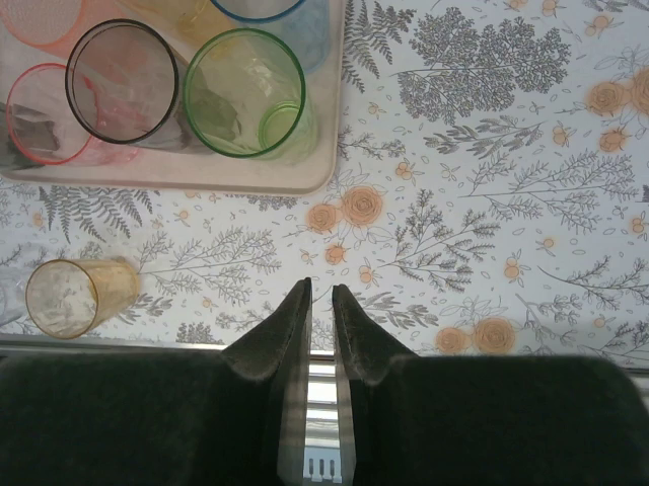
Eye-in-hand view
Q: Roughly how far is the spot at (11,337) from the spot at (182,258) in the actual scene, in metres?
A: 0.234 m.
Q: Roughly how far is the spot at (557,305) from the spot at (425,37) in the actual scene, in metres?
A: 0.284 m.
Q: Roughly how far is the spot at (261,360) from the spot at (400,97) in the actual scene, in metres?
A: 0.355 m.
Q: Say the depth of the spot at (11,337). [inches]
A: 18.0 in.
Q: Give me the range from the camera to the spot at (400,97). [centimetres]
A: 38.3 cm.
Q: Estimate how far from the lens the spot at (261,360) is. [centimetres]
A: 7.8 cm.
